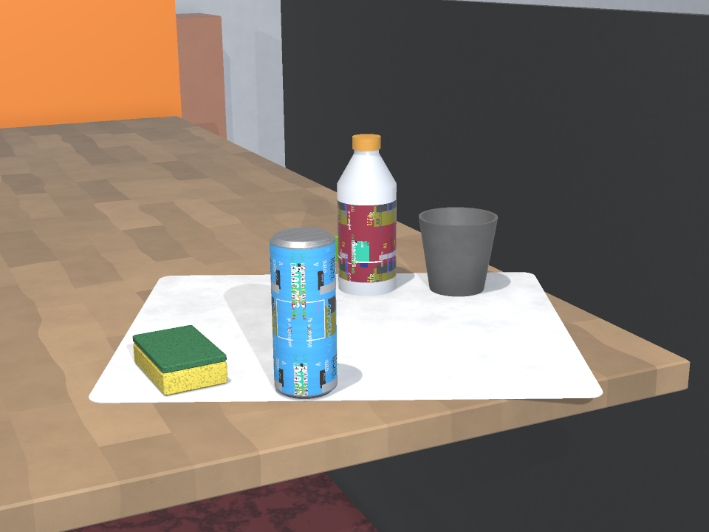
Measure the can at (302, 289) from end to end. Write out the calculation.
Physical size ~ 13.9 cm
Opposite edges: (301, 227), (306, 398)
Apparent size = sqrt((306 - 301)**2 + (398 - 227)**2) = 171 px
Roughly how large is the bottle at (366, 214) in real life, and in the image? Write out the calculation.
Physical size ~ 17.2 cm
Opposite edges: (366, 134), (366, 295)
Apparent size = 295 - 134 = 161 px
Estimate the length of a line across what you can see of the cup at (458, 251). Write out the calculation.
Physical size ~ 7.0 cm
Opposite edges: (424, 251), (490, 251)
Apparent size = 490 - 424 = 66 px
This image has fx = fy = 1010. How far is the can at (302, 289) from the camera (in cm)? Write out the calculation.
Depth = focal length * physical size / apparent size = 1010 * 13.9 / 171 = 82.1 cm
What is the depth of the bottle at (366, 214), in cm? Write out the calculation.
Depth = focal length * physical size / apparent size = 1010 * 17.2 / 161 = 107.9 cm
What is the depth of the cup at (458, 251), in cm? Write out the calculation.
Depth = focal length * physical size / apparent size = 1010 * 7.0 / 66 = 107.1 cm
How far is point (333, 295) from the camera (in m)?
0.822
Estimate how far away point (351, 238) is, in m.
1.076
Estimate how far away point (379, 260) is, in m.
1.082
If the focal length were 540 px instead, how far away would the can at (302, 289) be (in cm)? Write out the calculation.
Depth = focal length * physical size / apparent size = 540 * 13.9 / 171 = 43.9 cm
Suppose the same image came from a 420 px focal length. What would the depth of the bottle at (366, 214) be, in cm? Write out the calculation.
Depth = focal length * physical size / apparent size = 420 * 17.2 / 161 = 44.9 cm
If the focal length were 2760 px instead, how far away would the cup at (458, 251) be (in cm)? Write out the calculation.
Depth = focal length * physical size / apparent size = 2760 * 7.0 / 66 = 292.7 cm
